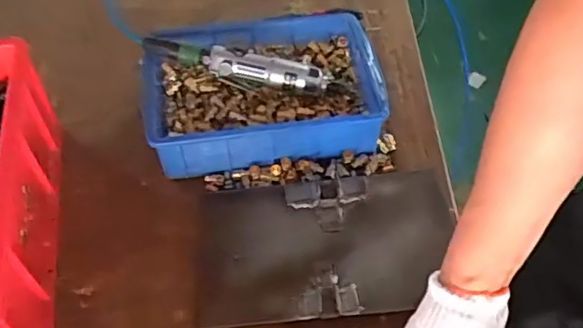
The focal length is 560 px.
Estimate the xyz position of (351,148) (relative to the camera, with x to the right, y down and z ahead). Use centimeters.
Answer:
(7.7, -2.0, 70.9)

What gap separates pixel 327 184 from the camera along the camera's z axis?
692mm

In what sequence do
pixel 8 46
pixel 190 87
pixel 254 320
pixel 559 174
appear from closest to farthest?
pixel 559 174 → pixel 254 320 → pixel 8 46 → pixel 190 87

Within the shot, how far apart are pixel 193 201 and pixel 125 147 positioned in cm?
13.8

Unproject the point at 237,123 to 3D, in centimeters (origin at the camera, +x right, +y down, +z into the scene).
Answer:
(-7.2, -5.3, 74.2)

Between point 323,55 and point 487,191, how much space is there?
43.3 cm

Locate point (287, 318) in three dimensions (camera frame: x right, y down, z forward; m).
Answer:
(-0.004, 0.161, 0.586)

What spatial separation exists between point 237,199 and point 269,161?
2.64 inches

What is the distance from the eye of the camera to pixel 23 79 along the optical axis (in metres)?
0.66

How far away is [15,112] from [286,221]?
1.047 ft

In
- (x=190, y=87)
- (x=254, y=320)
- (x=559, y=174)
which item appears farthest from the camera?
(x=190, y=87)

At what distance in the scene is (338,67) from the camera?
2.517 ft

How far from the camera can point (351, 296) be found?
1.955 ft

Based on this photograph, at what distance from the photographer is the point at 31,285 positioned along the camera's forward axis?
573 millimetres

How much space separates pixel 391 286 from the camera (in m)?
0.60

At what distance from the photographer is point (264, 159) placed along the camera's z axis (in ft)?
2.32

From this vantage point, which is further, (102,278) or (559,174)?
(102,278)

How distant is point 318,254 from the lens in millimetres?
628

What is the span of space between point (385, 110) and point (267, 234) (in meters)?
0.20

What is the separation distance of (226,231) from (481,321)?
335 mm

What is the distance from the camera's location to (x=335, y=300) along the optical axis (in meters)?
0.59

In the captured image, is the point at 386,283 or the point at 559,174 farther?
the point at 386,283
